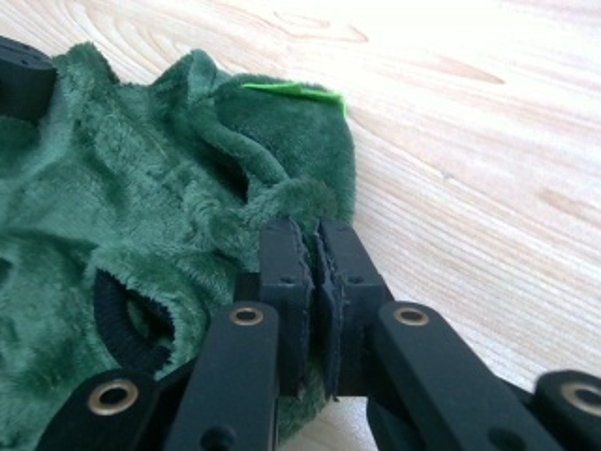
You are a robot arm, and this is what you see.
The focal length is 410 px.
the spot at pixel (85, 64) depth estimate:
149 mm
camera-nearest of the bright green tag at (293, 91) and the black-trimmed openings at (128, 326):
the black-trimmed openings
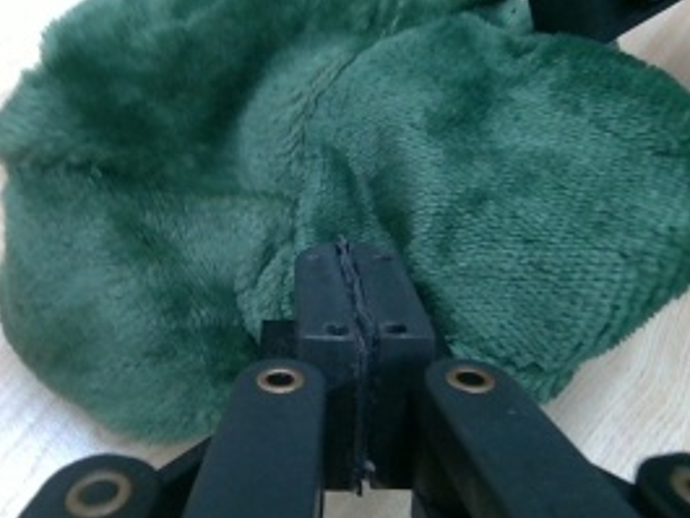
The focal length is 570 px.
the plush at (279, 167) depth estimate:
117 mm
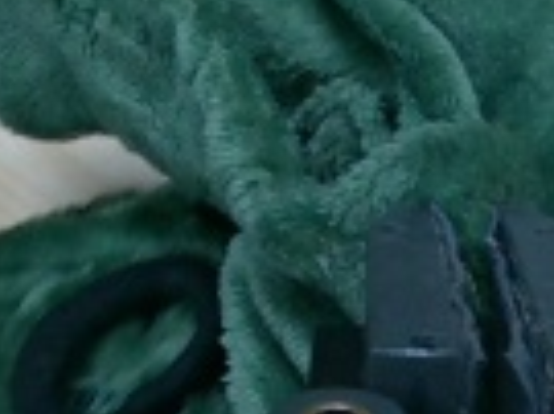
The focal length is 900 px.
the cloth at (235, 75) depth estimate:
147 mm
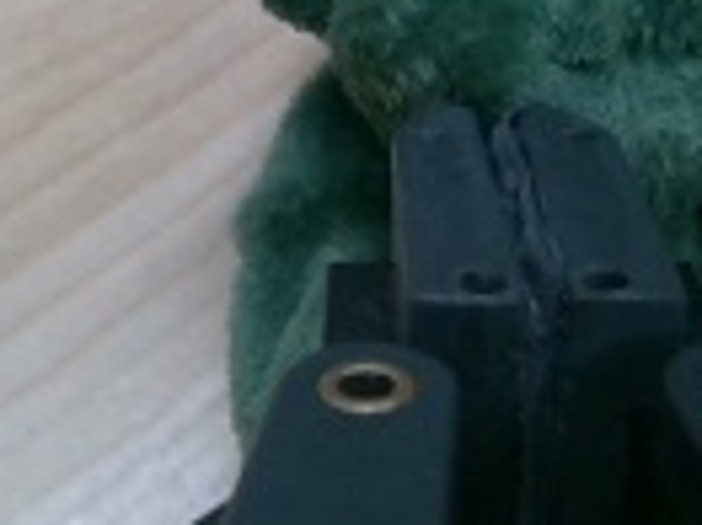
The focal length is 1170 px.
the spot at pixel (468, 243) depth estimate:
86 mm
